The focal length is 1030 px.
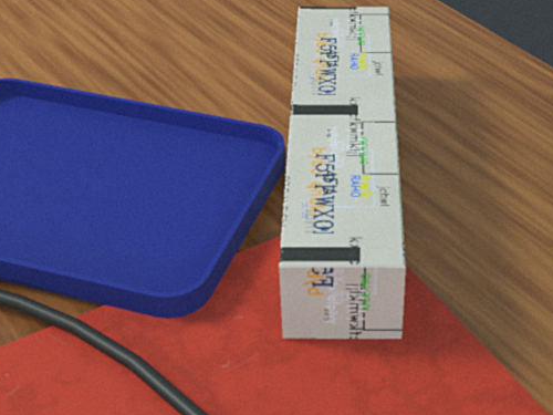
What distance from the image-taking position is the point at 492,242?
0.44 meters

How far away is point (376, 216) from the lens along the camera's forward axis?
1.279ft

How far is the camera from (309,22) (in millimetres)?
503

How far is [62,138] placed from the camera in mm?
497

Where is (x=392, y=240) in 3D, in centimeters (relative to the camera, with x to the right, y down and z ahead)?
(4.3, 1.2, 37.9)

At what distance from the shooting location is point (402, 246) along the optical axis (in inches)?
14.82

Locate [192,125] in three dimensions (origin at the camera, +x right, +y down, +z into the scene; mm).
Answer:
(-40, -39, 498)

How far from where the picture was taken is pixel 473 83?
0.53 m

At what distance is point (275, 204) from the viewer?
463mm

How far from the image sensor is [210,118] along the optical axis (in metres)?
0.49

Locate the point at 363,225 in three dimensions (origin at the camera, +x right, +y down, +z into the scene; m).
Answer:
(0.033, 0.007, 0.386)

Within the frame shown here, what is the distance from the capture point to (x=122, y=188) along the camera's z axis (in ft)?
1.53

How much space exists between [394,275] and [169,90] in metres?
0.21
